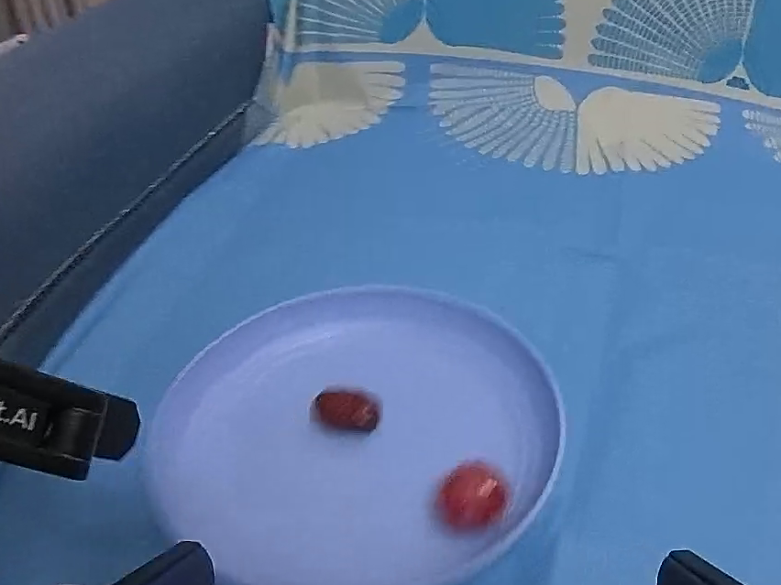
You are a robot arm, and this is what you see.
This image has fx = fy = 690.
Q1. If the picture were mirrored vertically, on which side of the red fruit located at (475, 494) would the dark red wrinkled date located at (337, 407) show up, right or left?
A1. Left

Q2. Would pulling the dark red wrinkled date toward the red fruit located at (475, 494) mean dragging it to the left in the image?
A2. No

